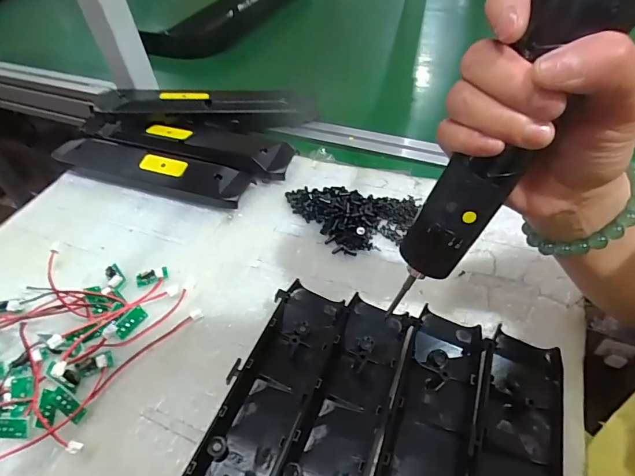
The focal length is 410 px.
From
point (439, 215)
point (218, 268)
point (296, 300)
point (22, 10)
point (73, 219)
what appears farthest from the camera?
point (22, 10)

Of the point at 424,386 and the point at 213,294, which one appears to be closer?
the point at 424,386

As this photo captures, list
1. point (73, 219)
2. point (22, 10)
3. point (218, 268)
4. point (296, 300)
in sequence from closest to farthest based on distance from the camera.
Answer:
1. point (296, 300)
2. point (218, 268)
3. point (73, 219)
4. point (22, 10)

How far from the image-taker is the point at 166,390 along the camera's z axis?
0.316 m

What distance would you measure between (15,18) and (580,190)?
1.624 meters

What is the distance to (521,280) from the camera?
35.5cm

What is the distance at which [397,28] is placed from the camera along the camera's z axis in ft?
3.672

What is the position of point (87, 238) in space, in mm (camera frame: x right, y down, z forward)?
(-247, 1, 440)

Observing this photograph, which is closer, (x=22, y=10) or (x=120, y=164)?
(x=120, y=164)

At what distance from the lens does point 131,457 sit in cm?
28.2

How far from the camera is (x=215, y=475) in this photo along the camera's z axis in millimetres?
270

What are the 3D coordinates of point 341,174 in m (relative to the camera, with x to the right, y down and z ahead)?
(0.028, -0.074, 0.476)

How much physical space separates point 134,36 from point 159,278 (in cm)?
34.3

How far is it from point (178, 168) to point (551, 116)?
394 mm

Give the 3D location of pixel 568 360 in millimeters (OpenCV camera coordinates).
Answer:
(191, 93, 311)

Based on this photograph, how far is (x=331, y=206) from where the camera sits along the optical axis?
427mm

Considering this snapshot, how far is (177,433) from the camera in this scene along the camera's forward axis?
0.293 metres

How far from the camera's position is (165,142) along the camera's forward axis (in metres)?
0.503

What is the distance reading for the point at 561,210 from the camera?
0.219 metres

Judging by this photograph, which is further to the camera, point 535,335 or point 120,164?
point 120,164

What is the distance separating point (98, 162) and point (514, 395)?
50.0cm

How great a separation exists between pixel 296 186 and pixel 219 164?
0.092m

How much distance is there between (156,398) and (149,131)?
33.9 cm
